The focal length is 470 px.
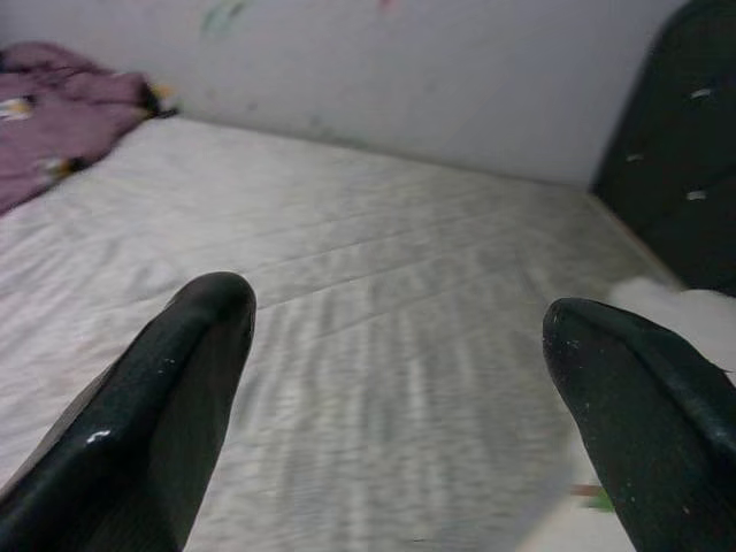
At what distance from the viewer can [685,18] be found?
42.06 inches

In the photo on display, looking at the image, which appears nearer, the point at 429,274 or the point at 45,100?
the point at 429,274

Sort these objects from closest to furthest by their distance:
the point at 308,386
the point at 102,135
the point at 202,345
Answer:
the point at 202,345
the point at 308,386
the point at 102,135

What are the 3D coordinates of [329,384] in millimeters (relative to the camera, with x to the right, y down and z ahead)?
(-51, 132, 568)

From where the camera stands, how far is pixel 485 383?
61.9 centimetres

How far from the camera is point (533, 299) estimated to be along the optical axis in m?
0.818

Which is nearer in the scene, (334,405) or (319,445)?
(319,445)

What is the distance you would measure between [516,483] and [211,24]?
128.7 cm

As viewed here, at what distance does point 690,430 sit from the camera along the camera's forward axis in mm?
60

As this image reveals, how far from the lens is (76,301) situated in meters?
0.619

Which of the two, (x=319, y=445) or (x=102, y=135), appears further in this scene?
(x=102, y=135)

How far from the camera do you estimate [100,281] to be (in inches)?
26.06

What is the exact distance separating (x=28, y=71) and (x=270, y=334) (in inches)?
44.47

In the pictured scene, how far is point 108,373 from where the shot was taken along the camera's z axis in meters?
0.065

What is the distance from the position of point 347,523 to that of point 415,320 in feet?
1.101

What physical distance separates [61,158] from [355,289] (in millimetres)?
664

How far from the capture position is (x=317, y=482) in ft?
1.502

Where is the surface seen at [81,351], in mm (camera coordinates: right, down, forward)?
(-342, 89, 548)

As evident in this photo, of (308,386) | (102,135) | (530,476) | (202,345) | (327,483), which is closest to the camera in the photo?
(202,345)

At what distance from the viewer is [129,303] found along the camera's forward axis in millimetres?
634

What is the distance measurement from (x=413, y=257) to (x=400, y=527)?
0.514m

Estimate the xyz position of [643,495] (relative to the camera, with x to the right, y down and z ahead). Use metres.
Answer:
(0.041, 0.033, 0.070)

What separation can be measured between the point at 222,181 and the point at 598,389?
40.44 inches
